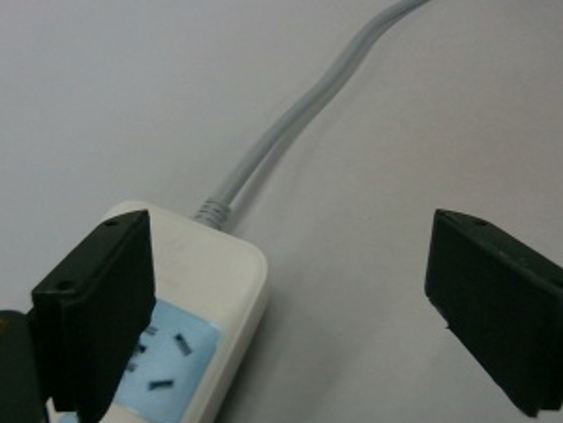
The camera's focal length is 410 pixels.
**Question:** Guess how far the white power strip at (190, 292) is from the lens. Give it in cm. Roughly is fine.
**Answer:** 14 cm

**Question:** Taking depth into account, what's the distance between point (533, 119) and the white power strip at (190, 292) (cm)? Roughly is fine.
**Answer:** 21 cm

**Question:** Which of point (167, 326) or point (51, 98) is the shorter distance from the camera?
**Answer:** point (167, 326)

**Question:** What's the spatial distance between point (338, 179) and point (167, 326) (cm)? Roughly is fine.
**Answer:** 11 cm

**Question:** Looking at this photo, what's the depth of point (23, 78) (cm)? Roughly is fine.
**Answer:** 25 cm

